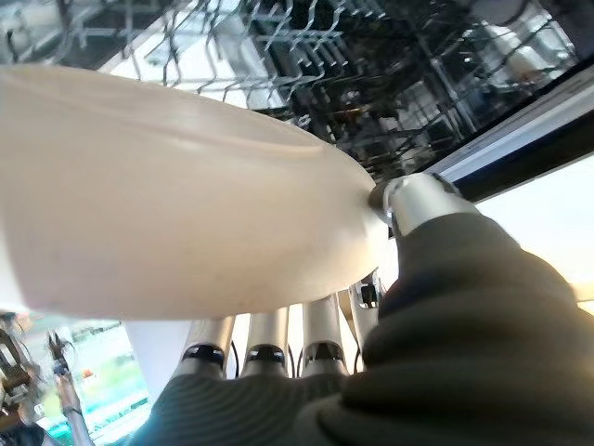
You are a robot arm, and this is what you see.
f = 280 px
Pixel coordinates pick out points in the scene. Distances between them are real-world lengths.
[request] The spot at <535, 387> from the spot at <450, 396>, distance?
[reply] Around 1.0 centimeters.
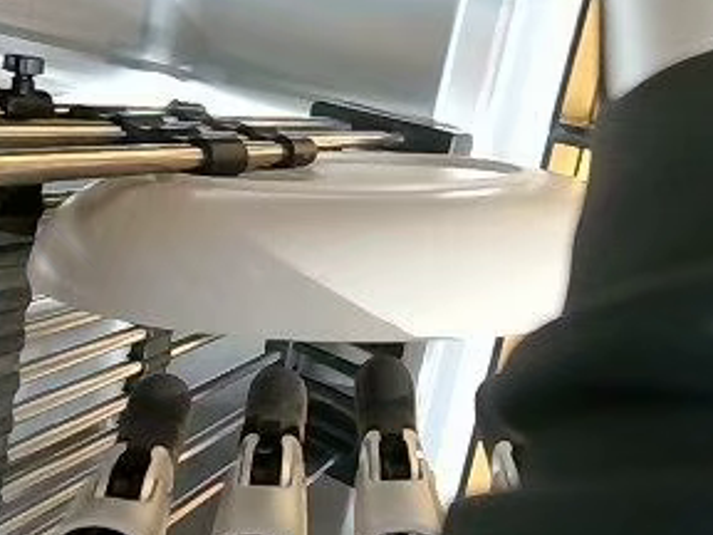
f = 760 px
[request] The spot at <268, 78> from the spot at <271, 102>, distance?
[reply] Around 1.4 centimeters.
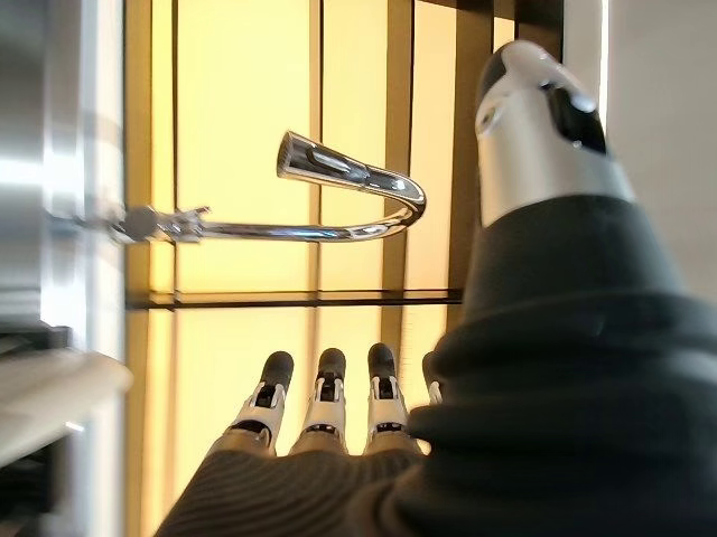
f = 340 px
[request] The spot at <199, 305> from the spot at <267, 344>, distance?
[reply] Around 12.3 centimeters.
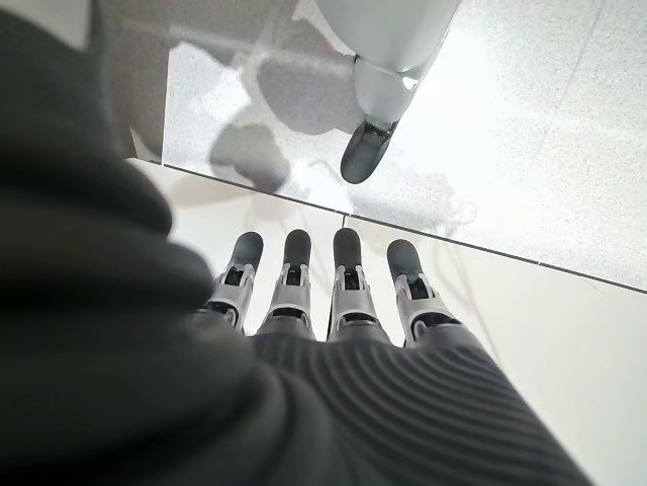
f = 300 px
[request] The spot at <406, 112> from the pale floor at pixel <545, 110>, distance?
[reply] Around 21.8 centimeters.
